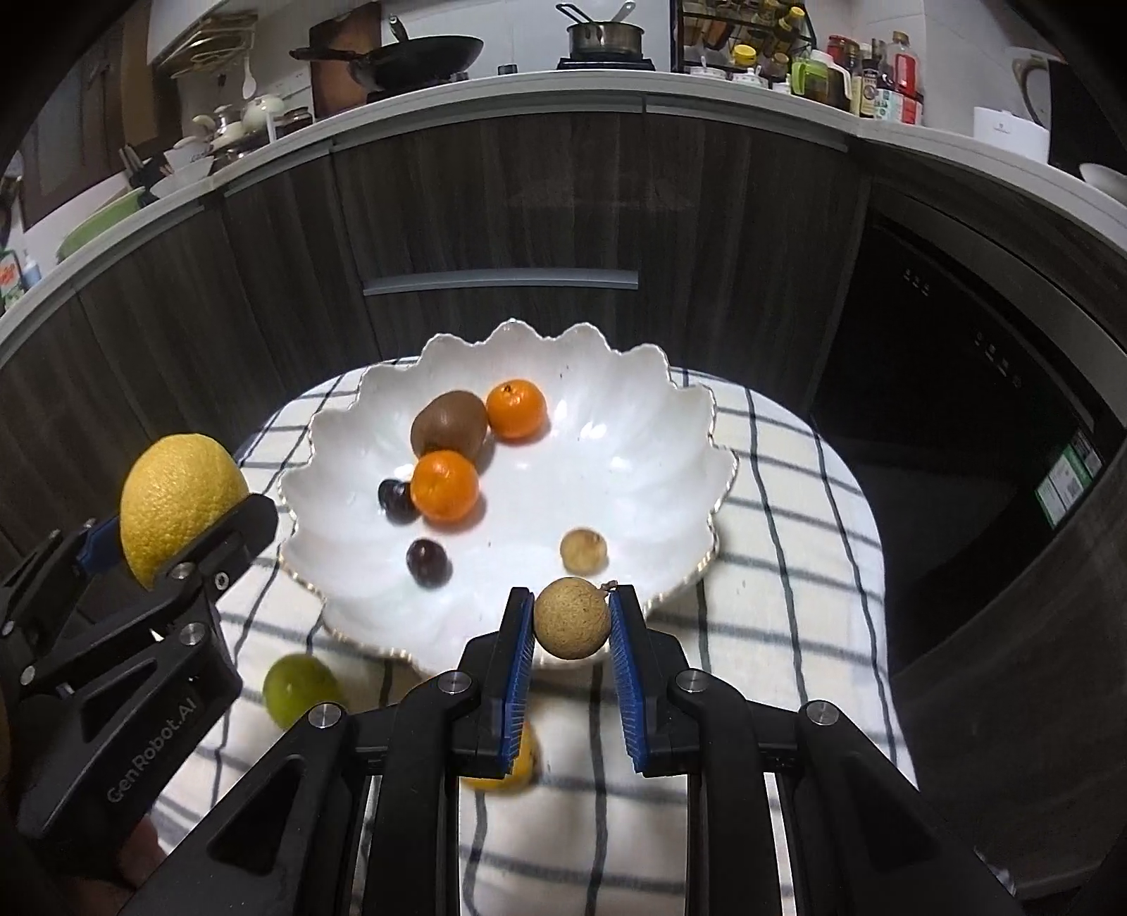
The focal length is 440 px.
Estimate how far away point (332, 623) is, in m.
0.177
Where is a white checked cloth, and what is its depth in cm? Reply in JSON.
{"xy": [789, 564], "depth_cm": 26.4}
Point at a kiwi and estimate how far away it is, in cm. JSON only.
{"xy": [449, 423], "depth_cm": 28.8}
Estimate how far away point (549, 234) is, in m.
0.694
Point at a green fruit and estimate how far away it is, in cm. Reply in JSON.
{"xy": [300, 688], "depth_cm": 17.4}
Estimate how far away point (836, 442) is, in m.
0.728
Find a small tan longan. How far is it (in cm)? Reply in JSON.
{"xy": [573, 619], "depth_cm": 10.7}
